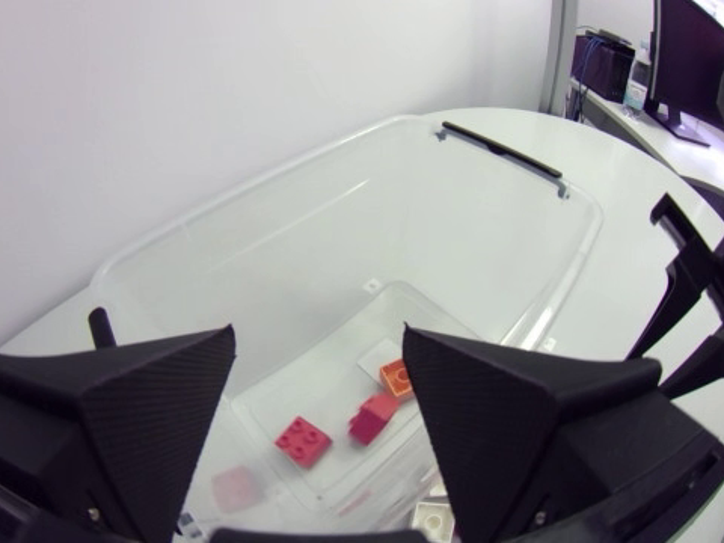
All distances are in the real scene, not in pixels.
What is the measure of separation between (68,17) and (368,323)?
488 mm

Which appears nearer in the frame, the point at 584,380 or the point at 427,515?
the point at 584,380

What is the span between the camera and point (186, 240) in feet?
0.611

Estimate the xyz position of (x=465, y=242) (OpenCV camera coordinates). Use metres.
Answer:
(0.094, -0.025, 0.300)

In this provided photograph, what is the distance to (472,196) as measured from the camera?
268mm

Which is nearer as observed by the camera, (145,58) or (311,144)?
(145,58)

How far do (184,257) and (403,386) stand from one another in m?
0.198

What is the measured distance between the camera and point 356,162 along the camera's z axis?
0.256 meters

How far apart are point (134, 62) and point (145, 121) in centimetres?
8.2

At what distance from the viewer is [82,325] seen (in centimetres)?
32.9

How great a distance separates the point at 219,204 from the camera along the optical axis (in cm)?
19.4

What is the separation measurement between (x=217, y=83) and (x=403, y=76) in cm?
40.3

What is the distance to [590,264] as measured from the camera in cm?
39.2

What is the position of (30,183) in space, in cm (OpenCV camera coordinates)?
(-39.7, -10.0, 25.7)

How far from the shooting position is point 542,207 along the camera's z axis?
0.737ft

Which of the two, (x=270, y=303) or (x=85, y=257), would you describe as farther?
(x=85, y=257)

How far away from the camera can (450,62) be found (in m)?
0.702

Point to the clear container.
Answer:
[272, 227]
